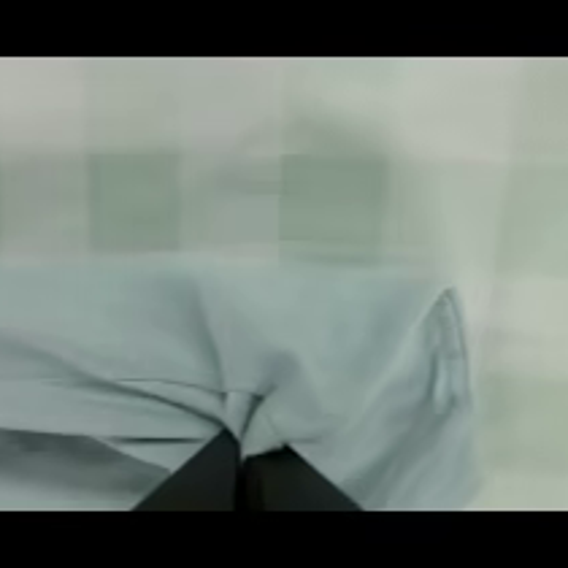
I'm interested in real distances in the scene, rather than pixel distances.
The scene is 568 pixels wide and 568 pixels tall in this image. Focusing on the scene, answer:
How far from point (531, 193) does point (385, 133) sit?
5.4cm

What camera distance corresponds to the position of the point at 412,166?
0.225m

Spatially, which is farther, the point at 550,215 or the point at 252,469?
the point at 550,215

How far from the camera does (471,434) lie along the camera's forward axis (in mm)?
241

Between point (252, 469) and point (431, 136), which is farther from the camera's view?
point (431, 136)

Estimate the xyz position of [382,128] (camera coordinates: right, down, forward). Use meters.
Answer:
(0.034, -0.054, 0.223)

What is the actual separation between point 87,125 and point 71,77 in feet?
0.060

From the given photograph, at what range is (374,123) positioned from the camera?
22.3cm

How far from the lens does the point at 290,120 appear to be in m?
0.226

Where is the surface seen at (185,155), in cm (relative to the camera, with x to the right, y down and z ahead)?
(-3.7, -4.8, 23.5)

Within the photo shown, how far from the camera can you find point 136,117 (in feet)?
0.767

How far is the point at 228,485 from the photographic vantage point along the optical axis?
0.144 m

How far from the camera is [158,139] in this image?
235 mm

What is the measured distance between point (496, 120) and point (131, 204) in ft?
0.444

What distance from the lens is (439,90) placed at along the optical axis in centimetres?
21.7

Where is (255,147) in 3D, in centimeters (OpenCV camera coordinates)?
(-1.1, -5.0, 23.0)

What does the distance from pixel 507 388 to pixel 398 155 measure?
96 millimetres

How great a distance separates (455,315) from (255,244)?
7.9cm

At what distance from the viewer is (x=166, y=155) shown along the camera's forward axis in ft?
0.774

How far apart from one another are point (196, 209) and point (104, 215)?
1.50 inches

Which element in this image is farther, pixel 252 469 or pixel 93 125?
pixel 93 125
